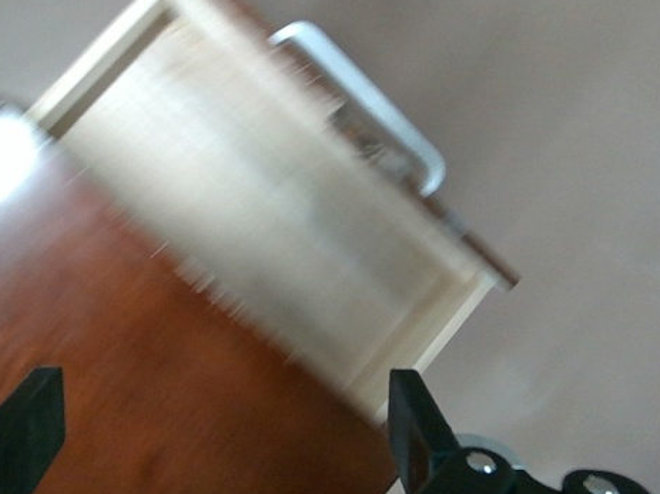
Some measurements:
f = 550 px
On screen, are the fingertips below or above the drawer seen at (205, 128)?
below
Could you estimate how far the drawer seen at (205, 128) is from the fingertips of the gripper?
10.4 inches
